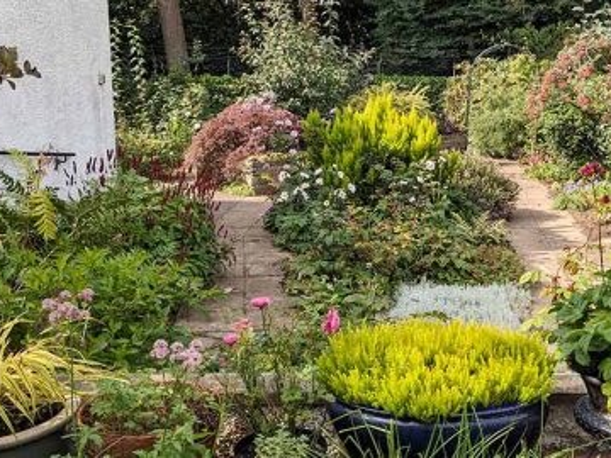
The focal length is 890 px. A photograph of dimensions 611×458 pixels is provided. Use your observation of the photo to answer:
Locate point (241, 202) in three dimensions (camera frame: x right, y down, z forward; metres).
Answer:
(-0.65, -0.27, 9.23)

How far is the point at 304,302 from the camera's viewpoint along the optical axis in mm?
5252

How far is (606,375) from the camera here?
3152mm

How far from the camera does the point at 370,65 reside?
1884cm

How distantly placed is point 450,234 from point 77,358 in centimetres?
332

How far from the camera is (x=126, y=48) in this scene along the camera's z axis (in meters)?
17.9

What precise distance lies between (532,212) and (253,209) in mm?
2700

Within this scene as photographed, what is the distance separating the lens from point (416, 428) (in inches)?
116

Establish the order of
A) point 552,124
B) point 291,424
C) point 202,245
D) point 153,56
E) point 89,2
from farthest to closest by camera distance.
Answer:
point 153,56 > point 552,124 > point 89,2 > point 202,245 > point 291,424

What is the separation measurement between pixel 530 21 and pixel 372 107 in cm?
1183

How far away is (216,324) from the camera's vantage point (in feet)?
16.7

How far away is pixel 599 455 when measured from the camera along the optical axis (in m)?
3.28

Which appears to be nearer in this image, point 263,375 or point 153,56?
point 263,375

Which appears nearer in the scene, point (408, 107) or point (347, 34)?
point (408, 107)

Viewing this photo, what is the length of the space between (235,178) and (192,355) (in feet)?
21.0

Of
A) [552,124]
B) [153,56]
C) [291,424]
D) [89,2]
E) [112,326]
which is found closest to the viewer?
[291,424]

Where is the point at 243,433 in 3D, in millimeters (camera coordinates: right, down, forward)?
(-224, 745, 3277)

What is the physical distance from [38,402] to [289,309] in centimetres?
225

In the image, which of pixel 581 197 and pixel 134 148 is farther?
pixel 134 148

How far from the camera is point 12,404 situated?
3.32 meters

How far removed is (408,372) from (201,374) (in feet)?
3.81

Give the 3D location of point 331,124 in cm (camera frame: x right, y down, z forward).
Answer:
(24, -95, 815)

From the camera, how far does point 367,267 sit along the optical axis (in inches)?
230
